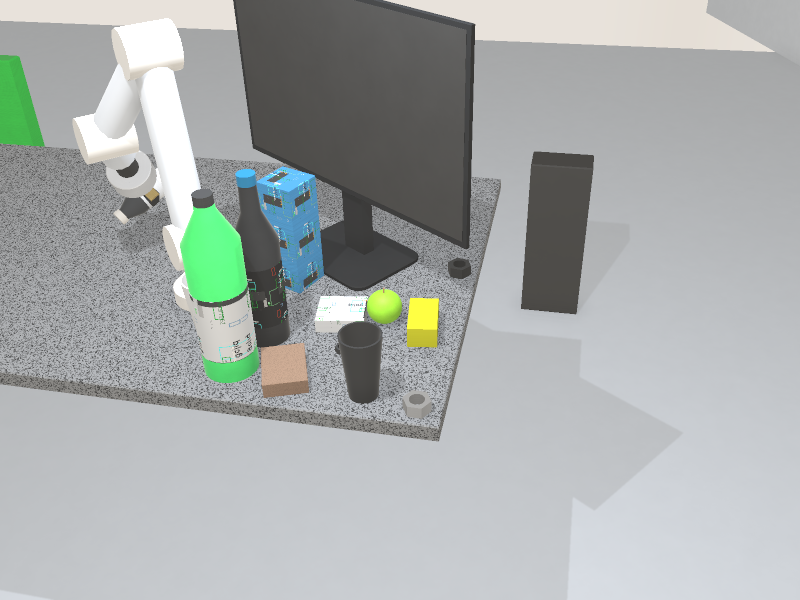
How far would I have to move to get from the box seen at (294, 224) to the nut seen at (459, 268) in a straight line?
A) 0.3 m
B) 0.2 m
A)
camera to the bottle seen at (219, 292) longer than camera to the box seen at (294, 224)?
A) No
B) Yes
A)
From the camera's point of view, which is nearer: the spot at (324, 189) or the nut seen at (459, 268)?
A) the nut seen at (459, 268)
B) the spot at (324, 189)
A)
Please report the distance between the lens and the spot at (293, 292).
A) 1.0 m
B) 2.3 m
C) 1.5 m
C)
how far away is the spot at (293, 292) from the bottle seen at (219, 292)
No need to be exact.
0.3 m.
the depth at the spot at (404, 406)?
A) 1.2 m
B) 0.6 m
A)
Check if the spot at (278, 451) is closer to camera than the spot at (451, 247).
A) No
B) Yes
A)
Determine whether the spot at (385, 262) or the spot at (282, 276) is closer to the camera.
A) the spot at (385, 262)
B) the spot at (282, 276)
B)
